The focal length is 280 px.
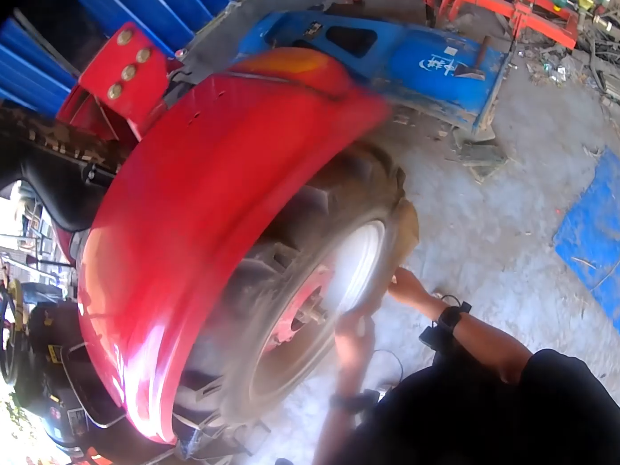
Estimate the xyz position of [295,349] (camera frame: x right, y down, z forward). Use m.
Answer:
(-0.075, 0.502, 1.117)

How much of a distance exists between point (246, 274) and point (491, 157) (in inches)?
59.25

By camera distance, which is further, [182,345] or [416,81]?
[416,81]

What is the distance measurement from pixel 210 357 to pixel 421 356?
127.9 centimetres

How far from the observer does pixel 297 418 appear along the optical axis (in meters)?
1.443

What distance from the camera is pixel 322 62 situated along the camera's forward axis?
0.442 m

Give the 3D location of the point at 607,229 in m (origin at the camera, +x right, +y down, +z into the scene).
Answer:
(1.914, -0.059, 0.986)

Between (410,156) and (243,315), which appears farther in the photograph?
(410,156)

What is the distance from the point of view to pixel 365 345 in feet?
1.513

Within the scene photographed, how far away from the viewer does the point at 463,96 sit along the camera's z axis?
1011mm

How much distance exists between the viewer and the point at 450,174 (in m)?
1.467

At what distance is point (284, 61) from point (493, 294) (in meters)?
1.447

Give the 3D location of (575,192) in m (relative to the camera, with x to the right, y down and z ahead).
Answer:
(1.690, -0.303, 1.139)

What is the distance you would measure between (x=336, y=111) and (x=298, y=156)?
0.125 meters

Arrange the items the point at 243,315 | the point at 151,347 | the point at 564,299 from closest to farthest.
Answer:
the point at 151,347 < the point at 243,315 < the point at 564,299

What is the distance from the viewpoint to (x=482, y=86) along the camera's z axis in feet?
3.083

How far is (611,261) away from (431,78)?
65.72 inches

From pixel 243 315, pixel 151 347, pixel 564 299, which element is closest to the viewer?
pixel 151 347

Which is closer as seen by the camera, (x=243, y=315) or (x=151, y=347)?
(x=151, y=347)

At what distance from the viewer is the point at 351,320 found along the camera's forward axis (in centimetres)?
48.6

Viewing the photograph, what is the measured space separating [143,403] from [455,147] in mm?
1821

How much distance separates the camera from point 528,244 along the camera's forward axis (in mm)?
1195

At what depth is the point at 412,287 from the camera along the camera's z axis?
52.4 cm
